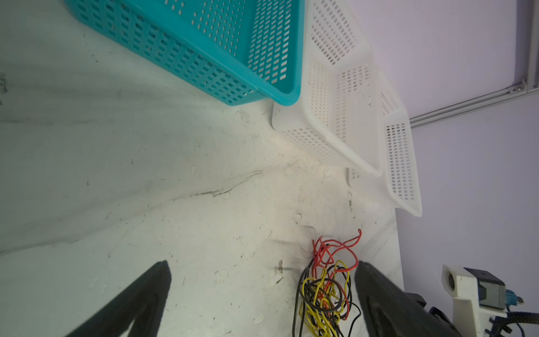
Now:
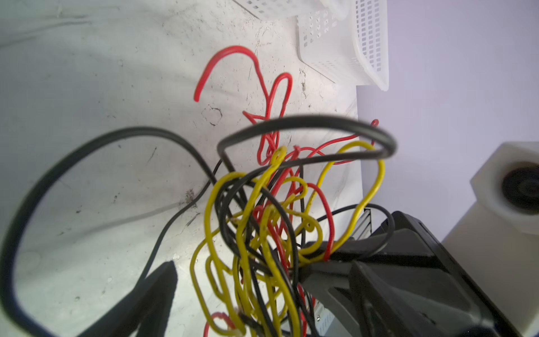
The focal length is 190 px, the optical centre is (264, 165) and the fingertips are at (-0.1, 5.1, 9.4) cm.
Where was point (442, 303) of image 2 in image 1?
out of view
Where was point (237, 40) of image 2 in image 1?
[313, 175]
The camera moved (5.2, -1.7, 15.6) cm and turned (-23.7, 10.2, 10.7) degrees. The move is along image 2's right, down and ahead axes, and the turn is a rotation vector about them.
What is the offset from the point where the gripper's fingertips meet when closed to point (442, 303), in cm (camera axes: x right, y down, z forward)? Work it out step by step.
Match in image 1: out of view, so can't triangulate
Depth ≈ 9.2 cm
Right of the camera ≈ 8.6 cm
Down from the camera ≈ 6.2 cm
From the fingertips = (right, down, depth) - fingertips = (8.6, 6.2, 9.2) - (-0.1, 5.1, 9.4) = (8.7, 1.1, -0.2) cm
Is that point where the fingertips would close? no
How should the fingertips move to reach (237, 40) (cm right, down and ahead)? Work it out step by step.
Match in image 1: (313, 175)
Lens distortion: small, but non-square pixels can throw off triangulation
Depth ≈ 23.2 cm
Right of the camera ≈ -3.3 cm
Down from the camera ≈ -14.3 cm
From the fingertips = (right, down, depth) - fingertips = (-3.3, -14.3, 23.2) - (-0.1, 5.1, 9.4) = (-3.2, -19.4, 13.8) cm
Is that point where the fingertips would close? no
